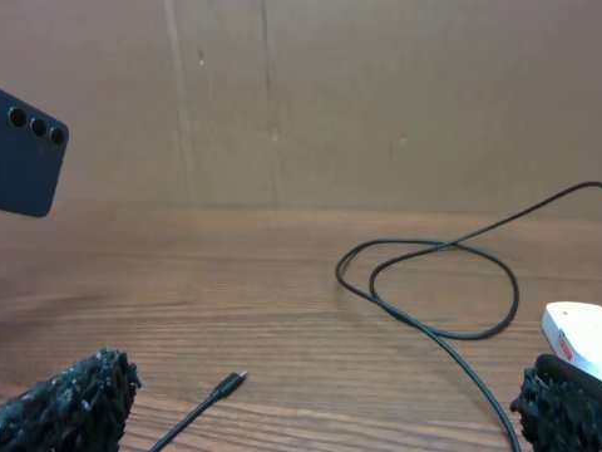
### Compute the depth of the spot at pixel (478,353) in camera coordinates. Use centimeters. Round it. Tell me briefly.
From the lens, the spot at pixel (478,353) is about 34 cm away.

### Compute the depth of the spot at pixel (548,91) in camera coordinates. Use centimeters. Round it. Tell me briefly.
From the lens, the spot at pixel (548,91) is about 51 cm away.

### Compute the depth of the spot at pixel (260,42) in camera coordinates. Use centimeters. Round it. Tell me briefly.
From the lens, the spot at pixel (260,42) is about 56 cm away.

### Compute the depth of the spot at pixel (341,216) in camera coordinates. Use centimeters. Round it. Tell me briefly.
From the lens, the spot at pixel (341,216) is about 62 cm away.

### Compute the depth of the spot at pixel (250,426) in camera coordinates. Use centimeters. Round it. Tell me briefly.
From the lens, the spot at pixel (250,426) is about 30 cm away.

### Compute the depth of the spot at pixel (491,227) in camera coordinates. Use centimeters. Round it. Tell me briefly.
From the lens, the spot at pixel (491,227) is about 54 cm away.

